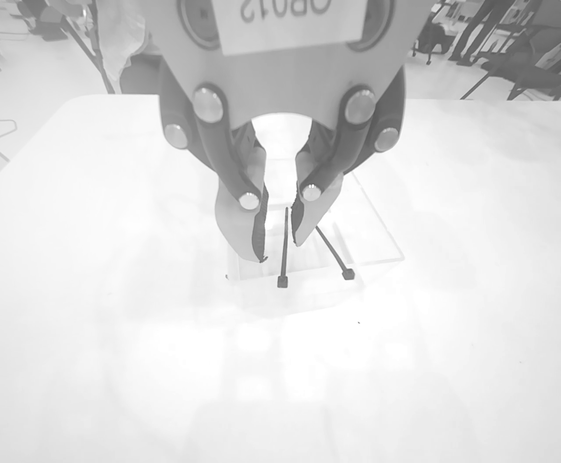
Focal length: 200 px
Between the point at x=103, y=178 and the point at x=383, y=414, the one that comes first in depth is the point at x=383, y=414.
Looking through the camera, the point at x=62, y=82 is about 69 inches away.
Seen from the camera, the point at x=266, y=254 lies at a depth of 6 inches.
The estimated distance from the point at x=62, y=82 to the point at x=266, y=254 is 113 inches.
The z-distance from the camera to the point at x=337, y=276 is 5 inches.
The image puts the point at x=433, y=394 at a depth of 4 inches.
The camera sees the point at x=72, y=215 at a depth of 6 inches.
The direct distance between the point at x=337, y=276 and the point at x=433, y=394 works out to 3 inches.
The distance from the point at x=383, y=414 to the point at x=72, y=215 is 10 inches.
